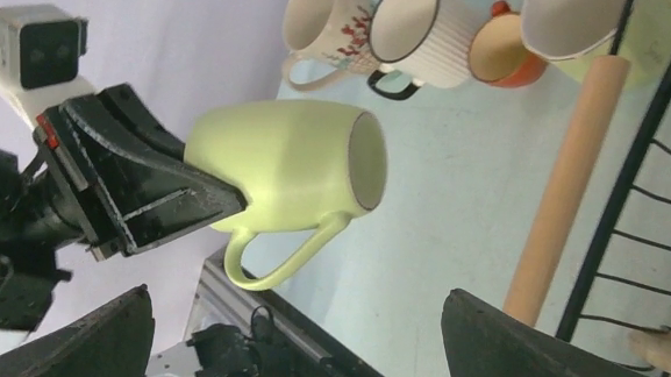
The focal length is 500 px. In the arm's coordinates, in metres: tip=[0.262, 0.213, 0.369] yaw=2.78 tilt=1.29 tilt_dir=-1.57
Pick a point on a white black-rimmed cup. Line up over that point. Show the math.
White black-rimmed cup: pixel (426, 23)
Going straight down, the gripper lands at: (636, 327)
Offset right in the image ≈ -0.144 m
Offset up in the image ≈ 0.305 m
Image right, in the arm's axes = (cos(yaw), sin(yaw)) = (cos(2.78), sin(2.78)) = (-0.935, 0.354)
Image up, in the arm's axes = (-sin(yaw), cos(yaw)) = (-0.354, -0.935)
Move = offset right × image right + offset up × image up = -0.144 × (-0.935, 0.354) + 0.305 × (-0.354, -0.935) = (0.027, -0.336) m
New position = tip + move = (0.262, 0.213) + (0.027, -0.336) = (0.289, -0.123) m
Distance to move = √(0.027² + (-0.336)²) = 0.337 m
Lined up before the move (within 0.02 m)? 0.337 ≥ 0.02, so no
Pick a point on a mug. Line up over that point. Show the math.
Mug: pixel (295, 149)
Going straight down, the gripper lands at: (636, 327)
Offset right in the image ≈ -0.080 m
Offset up in the image ≈ 0.090 m
Image right, in the arm's axes = (cos(yaw), sin(yaw)) = (cos(2.78), sin(2.78)) = (-0.935, 0.354)
Image up, in the arm's axes = (-sin(yaw), cos(yaw)) = (-0.354, -0.935)
Move = offset right × image right + offset up × image up = -0.080 × (-0.935, 0.354) + 0.090 × (-0.354, -0.935) = (0.043, -0.112) m
New position = tip + move = (0.262, 0.213) + (0.043, -0.112) = (0.305, 0.101) m
Distance to move = √(0.043² + (-0.112)²) = 0.120 m
Lined up before the move (within 0.02 m)? 0.120 ≥ 0.02, so no
